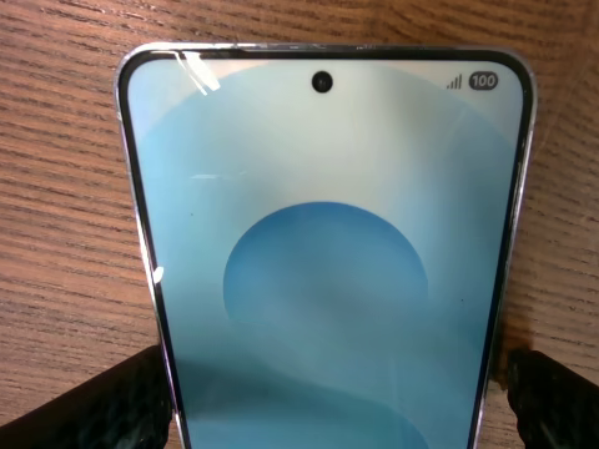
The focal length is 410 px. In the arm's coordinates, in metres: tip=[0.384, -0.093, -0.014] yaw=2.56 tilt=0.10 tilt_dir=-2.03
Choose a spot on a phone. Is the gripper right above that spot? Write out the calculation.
Phone: at (327, 157)
Going straight down, the gripper lands at: (344, 368)
Error right in the image ≈ -0.002 m
Error up in the image ≈ 0.051 m
Image right, in the arm's axes = (cos(yaw), sin(yaw)) = (cos(2.56), sin(2.56)) = (-0.836, 0.549)
Image up, in the arm's axes = (-sin(yaw), cos(yaw)) = (-0.549, -0.836)
Move = error right · image right + error up · image up = -0.002 · (-0.836, 0.549) + 0.051 · (-0.549, -0.836) = (-0.026, -0.044) m
Goal = tip + move = (0.384, -0.093) + (-0.026, -0.044) = (0.358, -0.137) m
Length of the move = √((-0.026)² + (-0.044)²) = 0.051 m
Lined up (within 0.02 m)? 0.051 ≥ 0.02, so no
